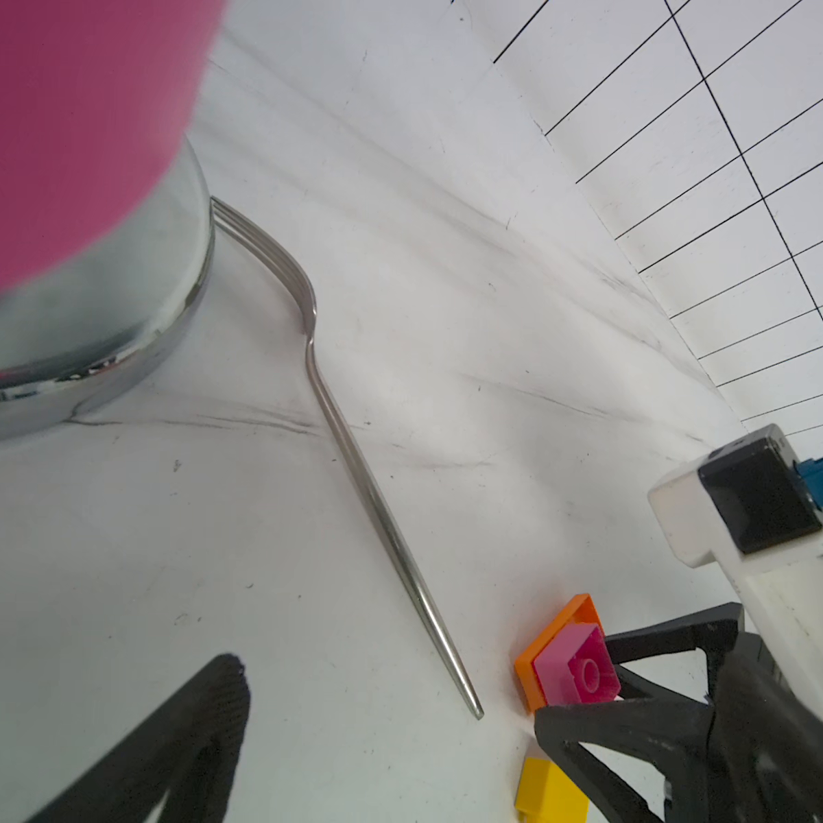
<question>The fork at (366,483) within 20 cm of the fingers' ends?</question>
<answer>yes</answer>
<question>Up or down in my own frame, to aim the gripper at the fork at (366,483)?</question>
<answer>down</answer>
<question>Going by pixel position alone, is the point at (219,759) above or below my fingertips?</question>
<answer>below</answer>
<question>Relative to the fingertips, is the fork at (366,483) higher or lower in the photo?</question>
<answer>higher</answer>
